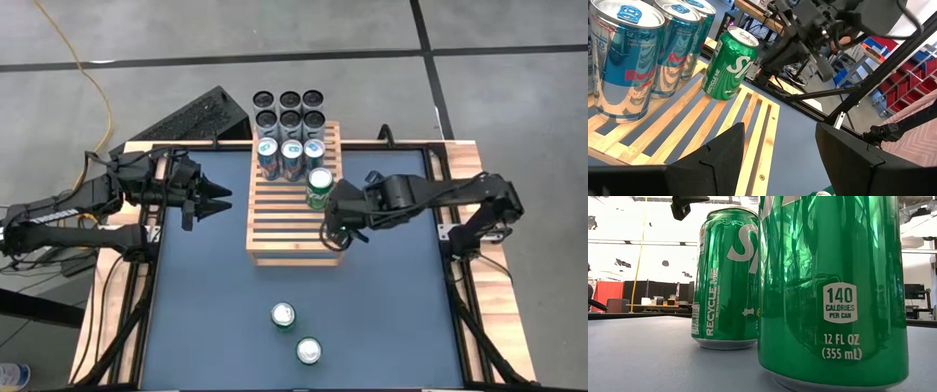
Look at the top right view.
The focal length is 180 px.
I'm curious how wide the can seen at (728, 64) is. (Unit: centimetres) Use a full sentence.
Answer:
For the can seen at (728, 64), the width is 5.8 centimetres.
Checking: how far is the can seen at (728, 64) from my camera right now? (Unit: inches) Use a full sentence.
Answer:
Looking through the camera, the can seen at (728, 64) is about 10.6 inches away.
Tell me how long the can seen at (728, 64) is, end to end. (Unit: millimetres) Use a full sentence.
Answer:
The span of the can seen at (728, 64) along its longest direction is 125 millimetres.
